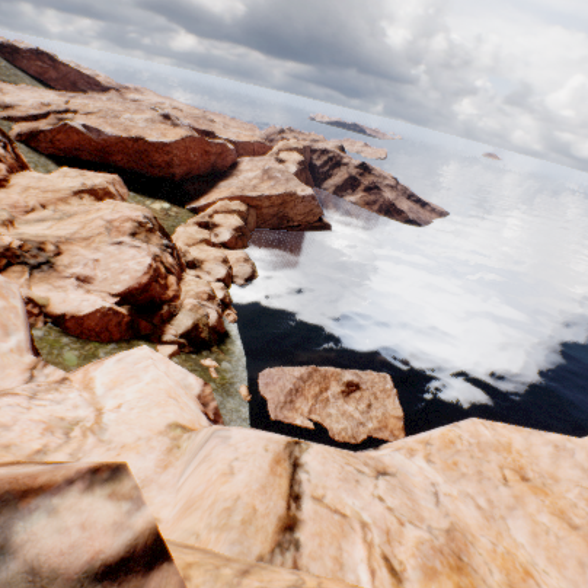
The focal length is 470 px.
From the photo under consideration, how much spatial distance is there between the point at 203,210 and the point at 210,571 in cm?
7434

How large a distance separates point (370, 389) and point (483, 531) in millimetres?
35597

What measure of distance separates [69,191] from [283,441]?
2195 inches

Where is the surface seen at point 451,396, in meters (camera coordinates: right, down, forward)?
(16.73, 10.75, 49.34)

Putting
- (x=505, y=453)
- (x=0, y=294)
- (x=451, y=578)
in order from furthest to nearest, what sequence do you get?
1. (x=0, y=294)
2. (x=505, y=453)
3. (x=451, y=578)

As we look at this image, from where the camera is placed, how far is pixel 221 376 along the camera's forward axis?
42811 mm

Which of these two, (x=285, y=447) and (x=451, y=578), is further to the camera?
(x=285, y=447)

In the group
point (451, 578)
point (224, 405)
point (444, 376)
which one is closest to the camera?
point (451, 578)

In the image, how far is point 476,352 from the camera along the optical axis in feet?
194

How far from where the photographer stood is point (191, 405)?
46.7ft

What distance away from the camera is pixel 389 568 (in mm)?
7838

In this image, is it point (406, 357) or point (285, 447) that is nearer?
point (285, 447)

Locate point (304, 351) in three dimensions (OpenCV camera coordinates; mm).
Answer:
(1261, 6142, 50888)

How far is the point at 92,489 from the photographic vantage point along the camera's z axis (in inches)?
176

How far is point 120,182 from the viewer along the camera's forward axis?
70.1 m

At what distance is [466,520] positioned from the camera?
10.2 meters

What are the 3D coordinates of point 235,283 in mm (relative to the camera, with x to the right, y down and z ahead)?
(-7632, -1520, 61371)

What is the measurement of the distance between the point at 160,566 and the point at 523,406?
54.0 m

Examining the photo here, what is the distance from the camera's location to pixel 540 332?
69.0 m

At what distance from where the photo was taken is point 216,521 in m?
7.98

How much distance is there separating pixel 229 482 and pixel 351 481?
2.56m

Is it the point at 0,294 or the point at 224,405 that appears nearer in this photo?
the point at 0,294

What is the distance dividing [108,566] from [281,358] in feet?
147
